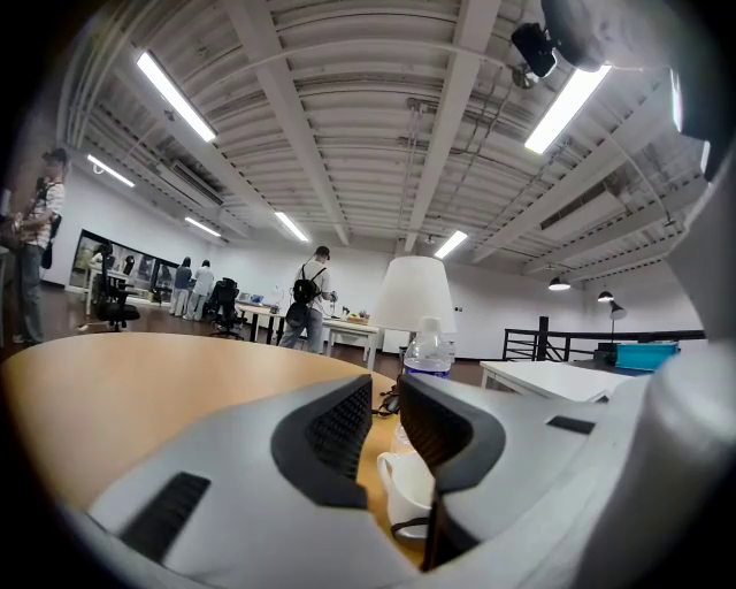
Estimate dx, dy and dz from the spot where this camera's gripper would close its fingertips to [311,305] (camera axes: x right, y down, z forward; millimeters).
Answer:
(-770, 117, 1713)

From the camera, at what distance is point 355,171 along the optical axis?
216.7 cm

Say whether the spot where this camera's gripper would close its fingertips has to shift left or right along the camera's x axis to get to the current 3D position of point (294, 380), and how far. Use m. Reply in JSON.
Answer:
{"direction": "left", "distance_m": 0.255}

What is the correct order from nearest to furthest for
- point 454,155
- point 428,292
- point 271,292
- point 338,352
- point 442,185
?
point 428,292 < point 454,155 < point 442,185 < point 338,352 < point 271,292

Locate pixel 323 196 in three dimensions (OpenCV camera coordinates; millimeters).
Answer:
(-859, -1423, 2370)

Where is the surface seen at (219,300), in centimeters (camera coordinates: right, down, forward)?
(-264.9, 18.0, 224.1)

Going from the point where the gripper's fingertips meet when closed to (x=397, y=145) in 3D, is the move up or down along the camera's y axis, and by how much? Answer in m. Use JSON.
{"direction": "up", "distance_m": 1.735}

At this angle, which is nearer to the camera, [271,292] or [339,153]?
[339,153]

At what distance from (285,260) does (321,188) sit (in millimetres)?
2580

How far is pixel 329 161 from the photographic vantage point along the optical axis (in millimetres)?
1989

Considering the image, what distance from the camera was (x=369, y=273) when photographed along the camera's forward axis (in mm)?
4128

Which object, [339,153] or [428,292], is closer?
[428,292]

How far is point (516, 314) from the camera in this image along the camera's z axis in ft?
12.817

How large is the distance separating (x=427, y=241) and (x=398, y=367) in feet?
7.788

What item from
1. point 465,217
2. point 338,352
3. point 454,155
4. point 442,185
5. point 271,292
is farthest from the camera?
point 271,292

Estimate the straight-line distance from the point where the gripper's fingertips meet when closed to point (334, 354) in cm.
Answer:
341.6

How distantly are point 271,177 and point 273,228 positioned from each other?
7.349 feet

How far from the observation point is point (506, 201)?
85.19 inches

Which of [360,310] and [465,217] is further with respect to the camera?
[360,310]

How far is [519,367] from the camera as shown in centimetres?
73.2

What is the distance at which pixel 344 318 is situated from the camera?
3.396 m

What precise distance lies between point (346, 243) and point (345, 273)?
2.375ft

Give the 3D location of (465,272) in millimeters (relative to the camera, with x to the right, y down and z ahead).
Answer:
(2113, -446, 4074)

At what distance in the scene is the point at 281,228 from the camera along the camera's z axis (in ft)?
12.095

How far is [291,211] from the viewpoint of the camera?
130.26 inches

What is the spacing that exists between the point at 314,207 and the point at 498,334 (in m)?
5.196

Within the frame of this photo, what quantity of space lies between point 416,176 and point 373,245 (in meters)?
2.232
